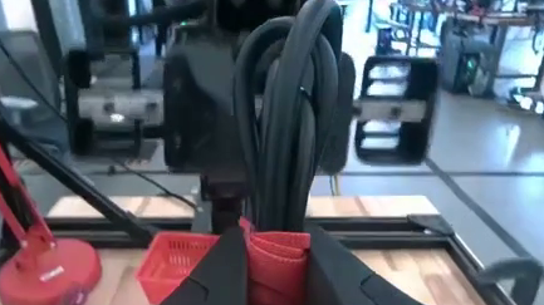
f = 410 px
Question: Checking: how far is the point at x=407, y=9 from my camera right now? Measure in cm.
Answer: 525.3 cm

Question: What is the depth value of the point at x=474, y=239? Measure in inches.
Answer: 89.3 in

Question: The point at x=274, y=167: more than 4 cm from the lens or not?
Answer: yes

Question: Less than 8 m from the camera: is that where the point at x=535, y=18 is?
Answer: yes

